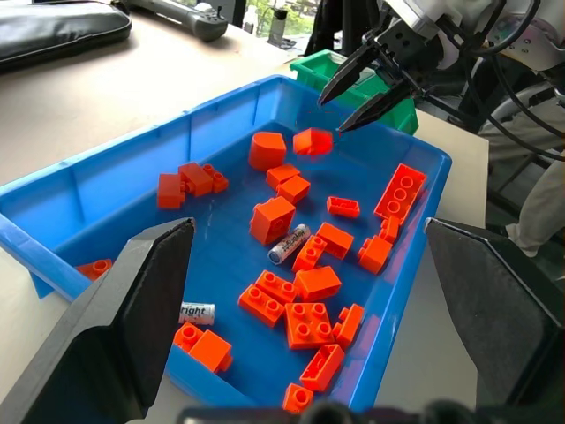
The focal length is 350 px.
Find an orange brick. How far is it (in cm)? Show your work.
Position in the image: (338, 240)
Edge pixels: (318, 232), (348, 248)
Apparent size = sqrt((348 - 318)**2 + (248 - 232)**2) = 34 px
Actual size ~ 2.8 cm
Distance from the camera = focal length * actual size / apparent size = 350 * 2.8 / 34 = 28.8 cm
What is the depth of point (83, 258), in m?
0.234
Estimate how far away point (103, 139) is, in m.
0.329
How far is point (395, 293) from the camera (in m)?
0.208
